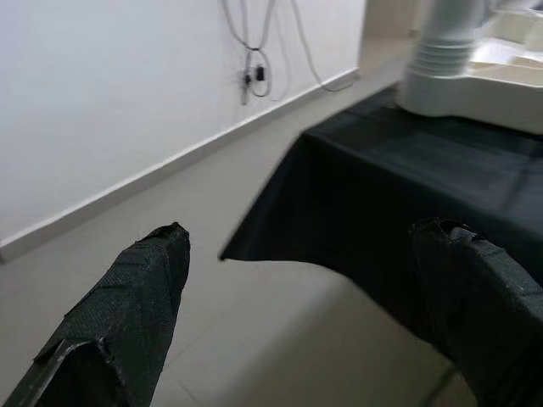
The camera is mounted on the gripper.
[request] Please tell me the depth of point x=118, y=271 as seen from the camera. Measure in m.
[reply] Roughly 0.07 m.
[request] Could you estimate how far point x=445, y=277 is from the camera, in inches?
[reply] Close to 3 in.
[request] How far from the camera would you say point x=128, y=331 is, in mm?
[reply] Depth: 64 mm.
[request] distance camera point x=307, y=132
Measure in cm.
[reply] Close to 33 cm.
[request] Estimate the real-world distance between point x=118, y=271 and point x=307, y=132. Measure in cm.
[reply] My estimate is 28 cm.
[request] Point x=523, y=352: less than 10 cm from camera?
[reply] Yes
